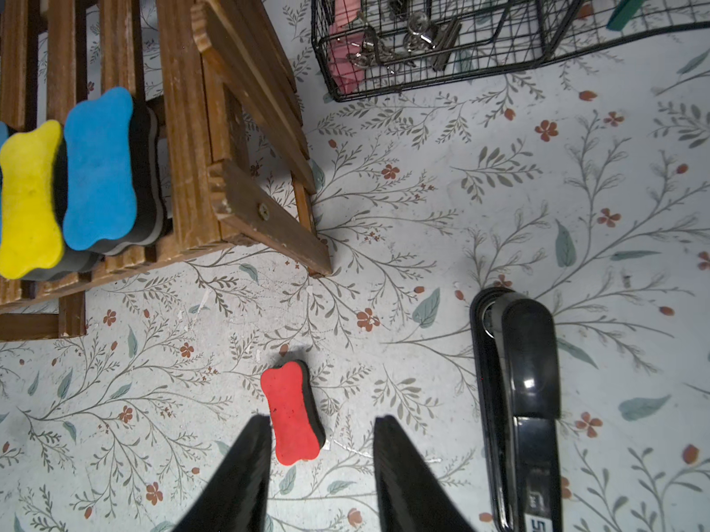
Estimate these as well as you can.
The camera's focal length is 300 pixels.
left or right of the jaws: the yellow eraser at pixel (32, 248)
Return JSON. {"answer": "left"}
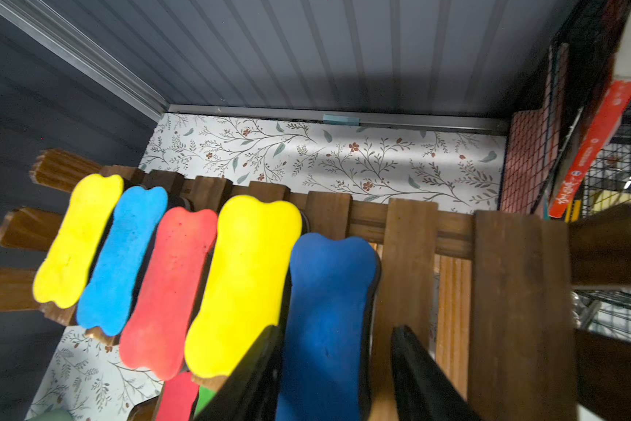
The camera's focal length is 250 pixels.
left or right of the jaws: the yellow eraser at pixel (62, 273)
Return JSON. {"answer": "left"}
